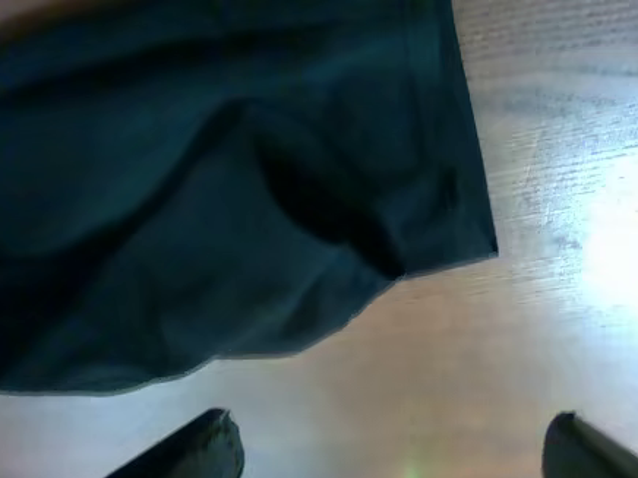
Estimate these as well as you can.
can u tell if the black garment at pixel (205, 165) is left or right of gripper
Left
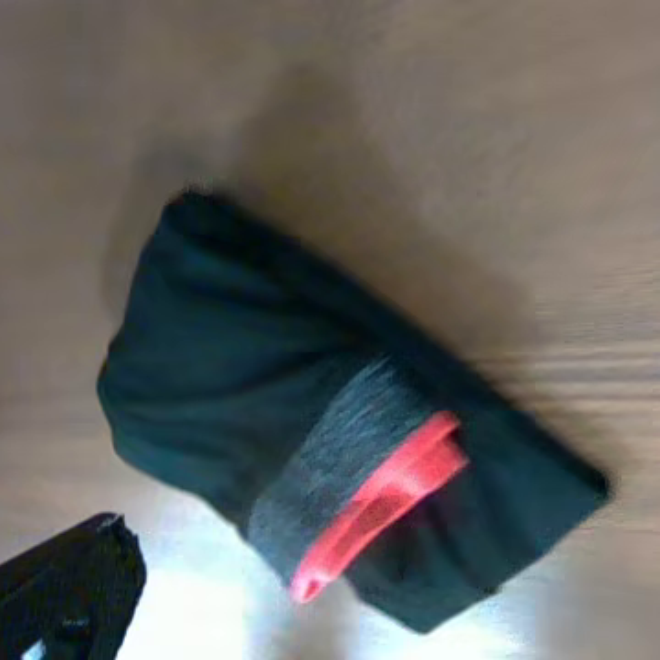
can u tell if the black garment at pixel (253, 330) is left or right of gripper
Left
